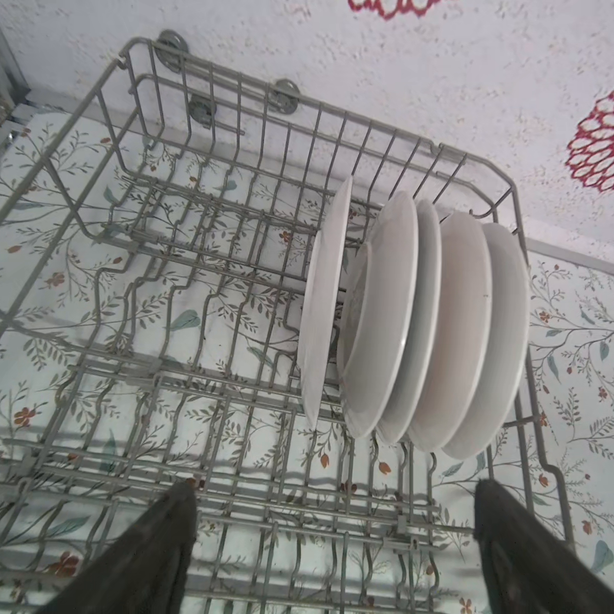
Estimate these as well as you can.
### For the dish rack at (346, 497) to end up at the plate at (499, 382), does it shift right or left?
Right.

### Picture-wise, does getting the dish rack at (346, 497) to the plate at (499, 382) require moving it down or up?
Up.

